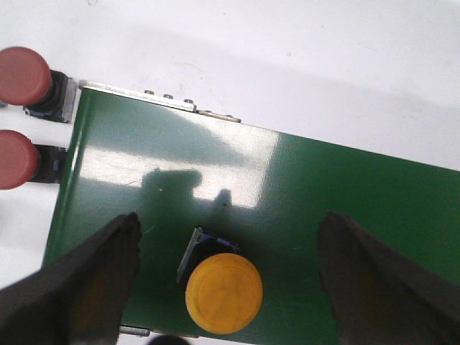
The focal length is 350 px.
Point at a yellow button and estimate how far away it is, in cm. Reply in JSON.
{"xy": [224, 292], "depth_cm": 17.6}
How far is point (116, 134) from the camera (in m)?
0.237
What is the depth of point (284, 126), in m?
0.325
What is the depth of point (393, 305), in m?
0.077
